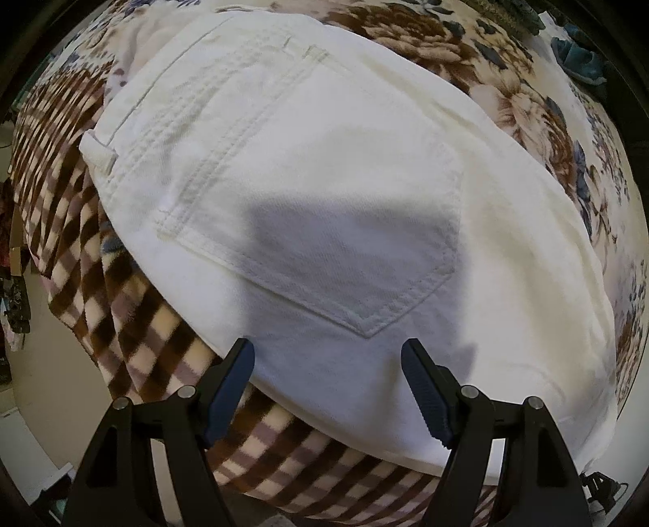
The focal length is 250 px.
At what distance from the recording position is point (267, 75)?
13.7 centimetres

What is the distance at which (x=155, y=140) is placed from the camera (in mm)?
118

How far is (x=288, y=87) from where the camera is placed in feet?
0.462

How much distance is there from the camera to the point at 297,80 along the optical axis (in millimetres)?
142

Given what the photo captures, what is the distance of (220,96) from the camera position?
0.426 feet

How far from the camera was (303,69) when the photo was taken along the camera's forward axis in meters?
0.142

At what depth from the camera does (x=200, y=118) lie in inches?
5.06
